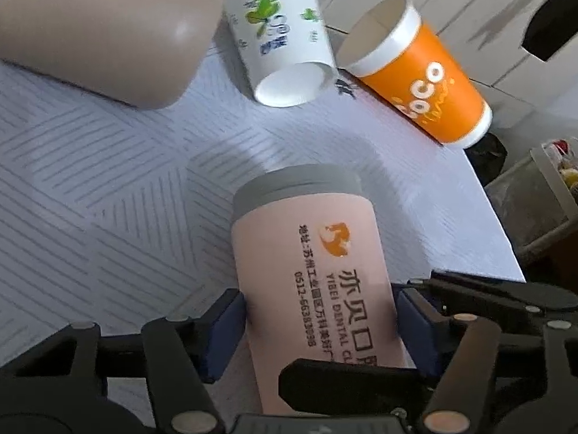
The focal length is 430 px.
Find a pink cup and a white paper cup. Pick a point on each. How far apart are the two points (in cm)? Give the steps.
Pink cup: pixel (312, 280), depth ≈ 14.0 cm
White paper cup: pixel (281, 32), depth ≈ 24.0 cm
Difference in the image plane ≈ 12.6 cm
Depth difference = 24.0 - 14.0 = 10.0 cm
Straight-line distance = sqrt(difference in the image plane^2 + depth difference^2) = sqrt(12.6^2 + 10.0^2) = 16.1 cm
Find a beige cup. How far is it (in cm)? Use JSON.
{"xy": [93, 15], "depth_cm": 15.1}
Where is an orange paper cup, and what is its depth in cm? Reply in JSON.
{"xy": [419, 84], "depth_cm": 33.1}
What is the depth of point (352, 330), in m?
0.135
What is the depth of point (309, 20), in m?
0.249
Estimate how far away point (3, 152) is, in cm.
15.3
